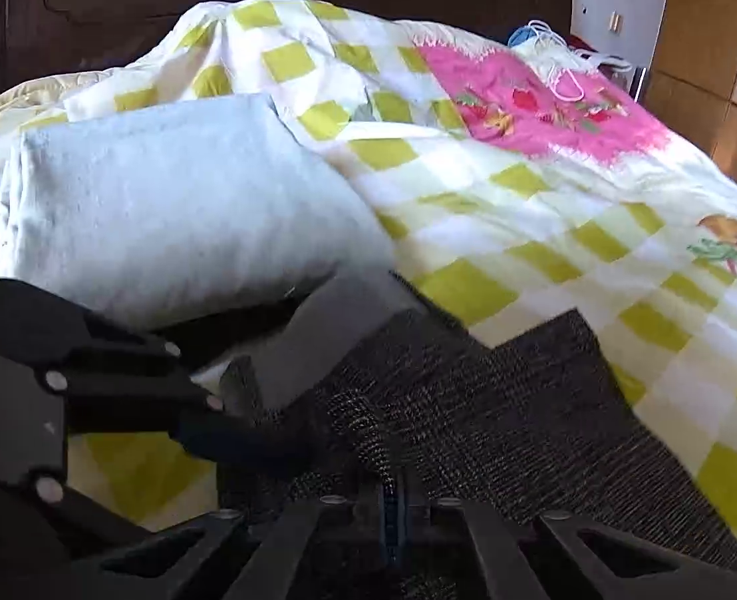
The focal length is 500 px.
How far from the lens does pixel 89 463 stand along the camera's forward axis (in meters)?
0.200

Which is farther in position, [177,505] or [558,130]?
[558,130]

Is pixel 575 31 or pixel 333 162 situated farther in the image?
pixel 575 31

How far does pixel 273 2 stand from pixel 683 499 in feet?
2.392

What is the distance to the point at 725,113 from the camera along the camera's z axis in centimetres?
167.5

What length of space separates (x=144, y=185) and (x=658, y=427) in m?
0.336

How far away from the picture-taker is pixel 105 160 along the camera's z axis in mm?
285

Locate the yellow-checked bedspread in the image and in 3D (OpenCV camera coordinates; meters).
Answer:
(679, 271), at (0.315, -0.038, 0.435)

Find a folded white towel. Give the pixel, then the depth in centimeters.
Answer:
[167,204], 27.3 centimeters

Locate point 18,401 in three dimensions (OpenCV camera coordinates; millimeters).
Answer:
(-93, 24, 106)

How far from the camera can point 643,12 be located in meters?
1.665

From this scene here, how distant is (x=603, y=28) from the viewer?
1574mm

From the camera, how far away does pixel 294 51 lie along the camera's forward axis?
58.2 cm

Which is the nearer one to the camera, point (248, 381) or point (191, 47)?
point (248, 381)

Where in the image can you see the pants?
(479, 404)

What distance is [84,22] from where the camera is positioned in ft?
1.959

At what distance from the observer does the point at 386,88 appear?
63.5 cm

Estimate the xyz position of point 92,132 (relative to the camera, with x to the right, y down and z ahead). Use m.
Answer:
(-0.192, -0.122, 0.295)

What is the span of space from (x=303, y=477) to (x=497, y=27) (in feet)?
4.180

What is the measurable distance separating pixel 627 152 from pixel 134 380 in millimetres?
935
